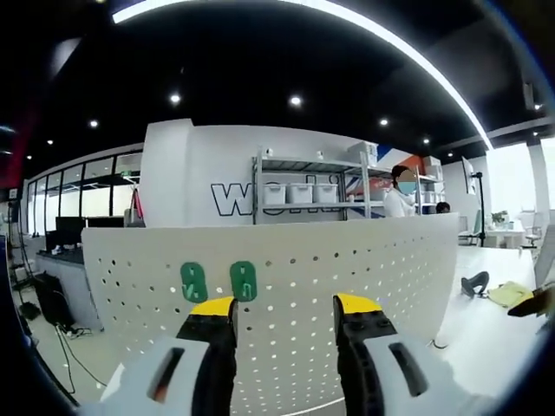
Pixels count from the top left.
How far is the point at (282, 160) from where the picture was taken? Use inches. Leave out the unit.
85
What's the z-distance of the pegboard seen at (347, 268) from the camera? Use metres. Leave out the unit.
0.20
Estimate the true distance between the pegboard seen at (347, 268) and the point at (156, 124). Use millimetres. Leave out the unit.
2958
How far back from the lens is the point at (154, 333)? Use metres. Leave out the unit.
0.14
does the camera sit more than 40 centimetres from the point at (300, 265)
no
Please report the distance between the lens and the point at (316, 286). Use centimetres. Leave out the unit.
19
